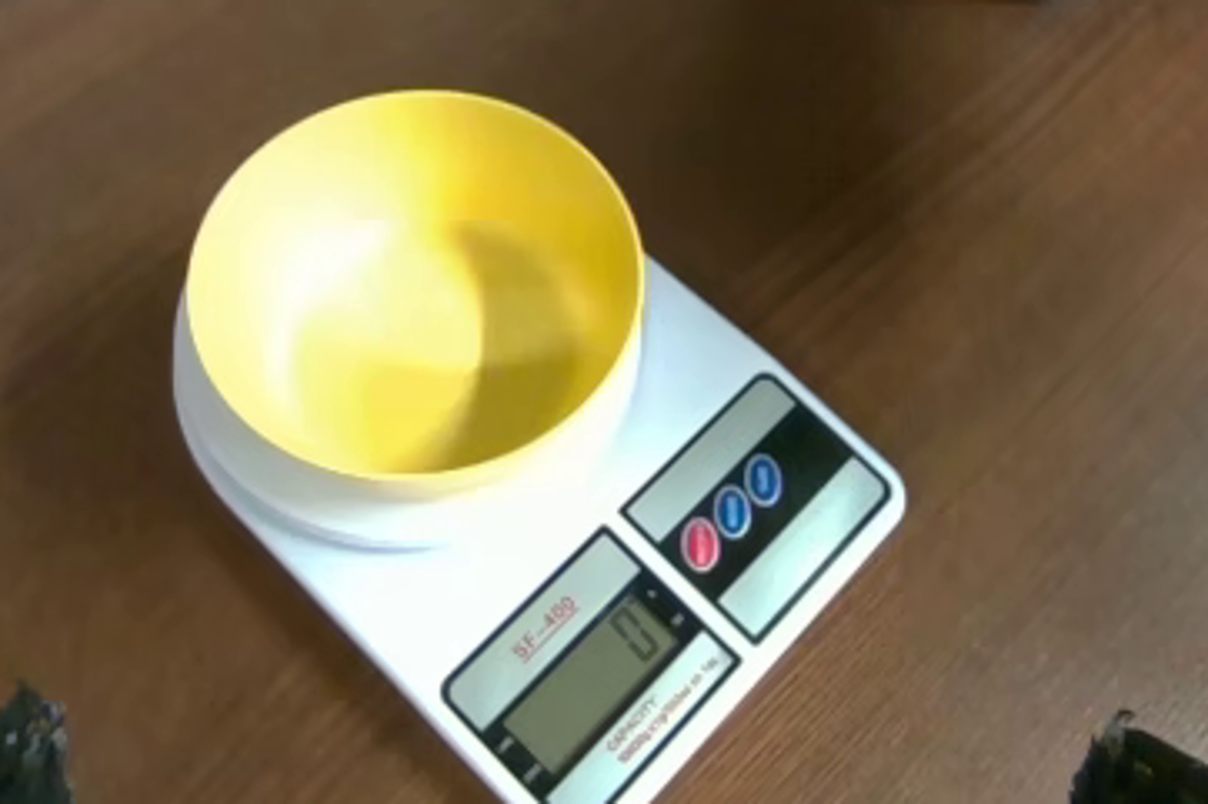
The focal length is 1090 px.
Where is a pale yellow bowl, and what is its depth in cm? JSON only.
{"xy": [418, 258], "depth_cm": 33.5}
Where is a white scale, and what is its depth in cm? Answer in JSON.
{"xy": [572, 632], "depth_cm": 30.9}
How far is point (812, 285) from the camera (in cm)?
38.7
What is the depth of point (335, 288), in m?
0.328
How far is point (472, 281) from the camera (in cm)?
33.5
